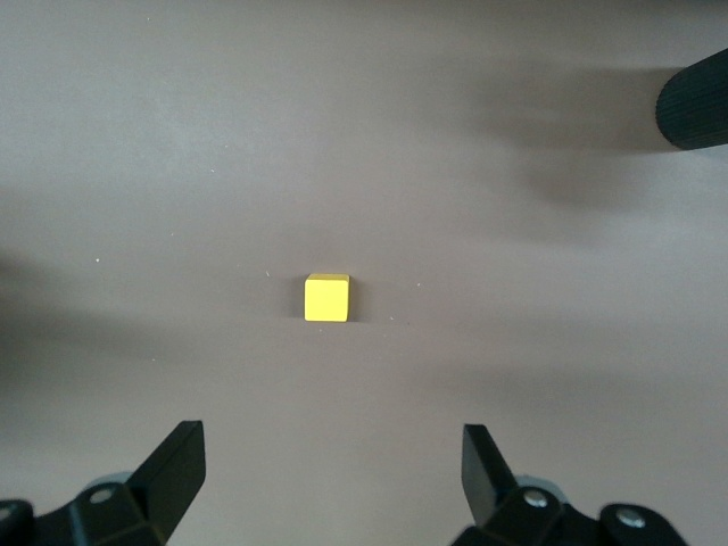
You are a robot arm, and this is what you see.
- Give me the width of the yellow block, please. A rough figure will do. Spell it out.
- Two inches.
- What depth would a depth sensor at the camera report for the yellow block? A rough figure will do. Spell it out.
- Twenty inches.
